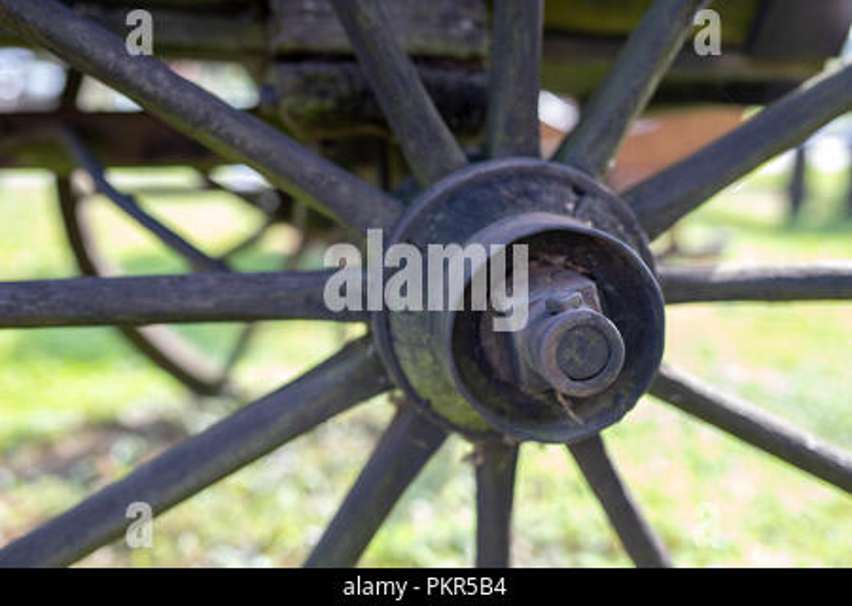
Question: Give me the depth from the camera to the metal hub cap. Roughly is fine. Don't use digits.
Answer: eighty-seven centimetres

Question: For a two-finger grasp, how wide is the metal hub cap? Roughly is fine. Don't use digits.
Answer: twenty centimetres

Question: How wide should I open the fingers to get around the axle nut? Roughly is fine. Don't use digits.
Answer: seven centimetres

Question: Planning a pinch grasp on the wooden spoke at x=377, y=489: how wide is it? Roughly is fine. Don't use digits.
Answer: three centimetres

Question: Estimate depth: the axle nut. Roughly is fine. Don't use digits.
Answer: eighty-six centimetres

